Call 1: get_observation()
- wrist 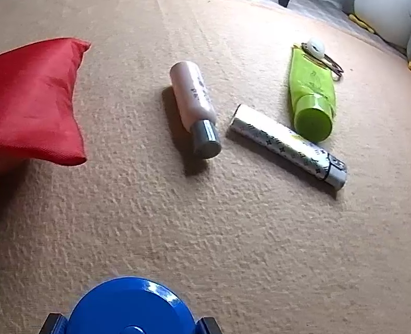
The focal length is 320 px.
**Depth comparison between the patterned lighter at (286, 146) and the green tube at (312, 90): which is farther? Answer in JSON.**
{"estimate": "green tube"}

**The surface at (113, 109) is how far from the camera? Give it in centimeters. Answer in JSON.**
{"estimate_cm": 19.4}

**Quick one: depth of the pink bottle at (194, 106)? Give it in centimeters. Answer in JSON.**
{"estimate_cm": 18.3}

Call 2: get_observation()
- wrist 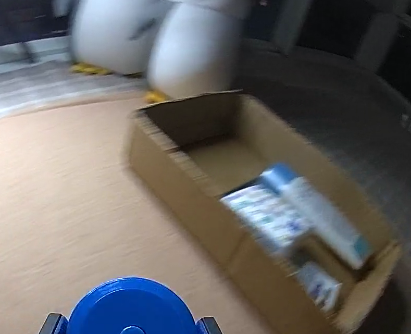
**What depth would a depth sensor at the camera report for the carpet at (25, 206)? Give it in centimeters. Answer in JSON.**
{"estimate_cm": 25.0}

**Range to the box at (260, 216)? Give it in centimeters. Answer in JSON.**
{"estimate_cm": 28.3}

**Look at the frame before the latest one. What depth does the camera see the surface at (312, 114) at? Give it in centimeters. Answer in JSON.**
{"estimate_cm": 20.9}

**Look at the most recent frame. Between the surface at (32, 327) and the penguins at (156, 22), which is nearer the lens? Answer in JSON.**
{"estimate": "surface at (32, 327)"}

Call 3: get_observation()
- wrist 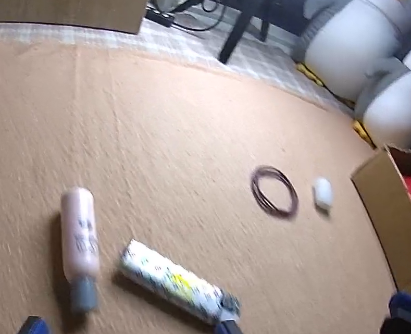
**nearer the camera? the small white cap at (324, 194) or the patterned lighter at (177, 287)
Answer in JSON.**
{"estimate": "patterned lighter"}

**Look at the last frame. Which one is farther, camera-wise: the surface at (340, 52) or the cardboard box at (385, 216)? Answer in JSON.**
{"estimate": "surface at (340, 52)"}

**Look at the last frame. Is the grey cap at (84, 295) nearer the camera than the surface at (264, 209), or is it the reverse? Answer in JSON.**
{"estimate": "grey cap at (84, 295)"}

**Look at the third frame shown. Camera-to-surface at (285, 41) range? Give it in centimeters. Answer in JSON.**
{"estimate_cm": 57.6}

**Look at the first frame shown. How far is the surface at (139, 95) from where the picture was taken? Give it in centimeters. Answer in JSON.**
{"estimate_cm": 20.7}

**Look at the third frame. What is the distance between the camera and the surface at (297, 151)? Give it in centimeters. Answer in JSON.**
{"estimate_cm": 34.9}

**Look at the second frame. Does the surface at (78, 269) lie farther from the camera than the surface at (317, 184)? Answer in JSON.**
{"estimate": false}

